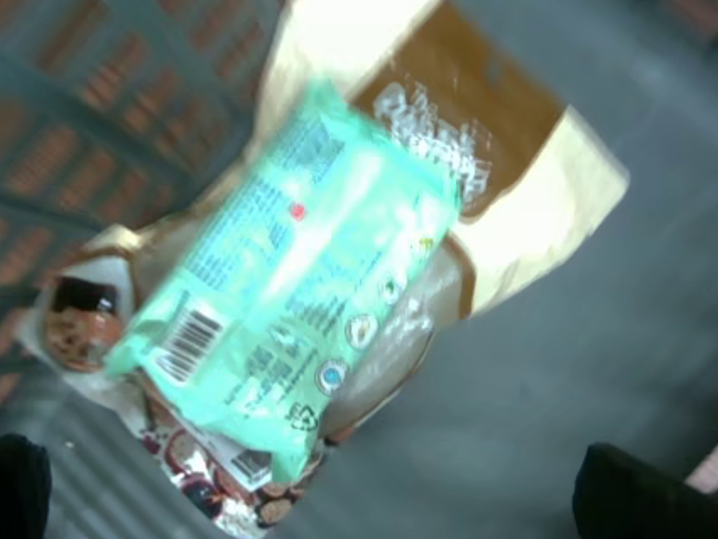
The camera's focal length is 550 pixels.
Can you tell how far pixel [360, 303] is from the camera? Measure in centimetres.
19.1 cm
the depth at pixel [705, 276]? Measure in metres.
0.238 m
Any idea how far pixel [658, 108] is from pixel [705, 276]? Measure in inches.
2.8 in
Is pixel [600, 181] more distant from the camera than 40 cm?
No
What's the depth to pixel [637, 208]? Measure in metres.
0.241 m
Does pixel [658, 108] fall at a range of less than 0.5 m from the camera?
Yes
